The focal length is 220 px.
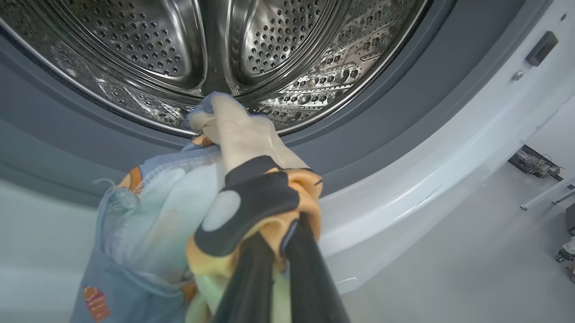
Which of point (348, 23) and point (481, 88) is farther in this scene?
point (348, 23)

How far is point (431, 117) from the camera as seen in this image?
15.5 centimetres

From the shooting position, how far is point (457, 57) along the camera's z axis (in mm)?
147

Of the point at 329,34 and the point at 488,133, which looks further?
the point at 329,34

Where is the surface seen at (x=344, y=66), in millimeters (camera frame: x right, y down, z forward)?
(106, -159, 390)

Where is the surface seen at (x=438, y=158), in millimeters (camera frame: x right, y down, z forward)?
(129, 3, 181)

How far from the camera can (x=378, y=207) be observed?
0.198m

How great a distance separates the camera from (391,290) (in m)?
0.456

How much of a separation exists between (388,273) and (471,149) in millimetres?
411

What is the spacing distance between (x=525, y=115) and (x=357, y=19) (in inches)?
11.97

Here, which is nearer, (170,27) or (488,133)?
(488,133)

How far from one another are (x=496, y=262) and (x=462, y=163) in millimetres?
715

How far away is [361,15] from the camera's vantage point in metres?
0.374

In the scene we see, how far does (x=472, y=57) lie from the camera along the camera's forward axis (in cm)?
13.8

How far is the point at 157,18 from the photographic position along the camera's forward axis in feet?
1.207

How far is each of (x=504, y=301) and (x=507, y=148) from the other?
0.625m

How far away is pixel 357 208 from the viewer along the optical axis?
189 millimetres
